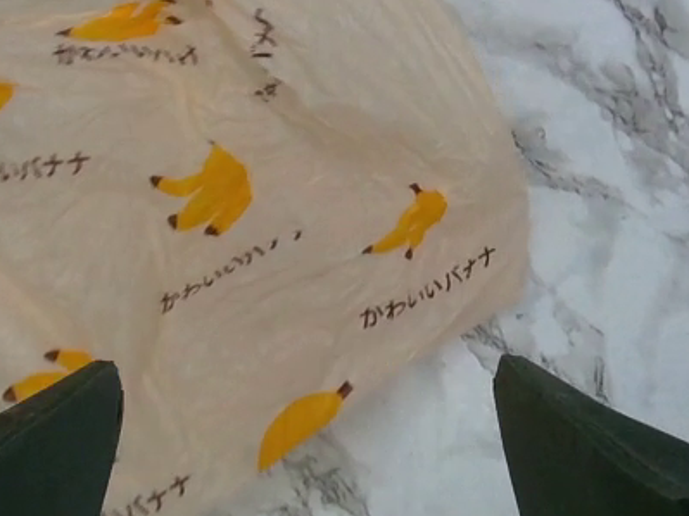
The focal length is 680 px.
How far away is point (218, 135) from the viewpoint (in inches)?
13.00

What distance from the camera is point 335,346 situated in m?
0.32

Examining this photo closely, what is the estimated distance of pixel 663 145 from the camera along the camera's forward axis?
0.38 meters

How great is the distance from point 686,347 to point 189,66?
30.2 cm

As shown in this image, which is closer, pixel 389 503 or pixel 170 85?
pixel 170 85

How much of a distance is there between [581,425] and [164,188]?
259 millimetres

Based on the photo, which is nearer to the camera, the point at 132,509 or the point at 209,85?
the point at 132,509

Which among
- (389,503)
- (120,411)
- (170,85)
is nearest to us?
(120,411)

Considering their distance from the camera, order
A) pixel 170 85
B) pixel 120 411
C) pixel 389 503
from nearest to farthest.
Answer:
1. pixel 120 411
2. pixel 170 85
3. pixel 389 503

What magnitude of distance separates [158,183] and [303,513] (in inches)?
7.57

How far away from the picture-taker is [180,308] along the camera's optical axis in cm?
31.8

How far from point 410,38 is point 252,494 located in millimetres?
249

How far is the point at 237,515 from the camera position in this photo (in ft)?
1.20

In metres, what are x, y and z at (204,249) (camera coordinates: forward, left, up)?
(0.320, 0.066, 0.004)

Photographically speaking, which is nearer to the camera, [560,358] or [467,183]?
[467,183]

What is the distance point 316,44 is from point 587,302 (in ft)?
0.67

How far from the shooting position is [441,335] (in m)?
0.34

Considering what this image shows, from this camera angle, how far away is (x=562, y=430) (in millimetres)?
106

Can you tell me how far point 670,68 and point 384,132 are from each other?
7.45 inches

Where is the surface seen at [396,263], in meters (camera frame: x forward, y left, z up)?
(0.316, -0.024, -0.003)

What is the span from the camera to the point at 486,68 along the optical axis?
0.38 m

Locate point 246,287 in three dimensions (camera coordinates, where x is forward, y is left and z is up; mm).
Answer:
(317, 46, -14)

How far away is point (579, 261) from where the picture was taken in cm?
37.4
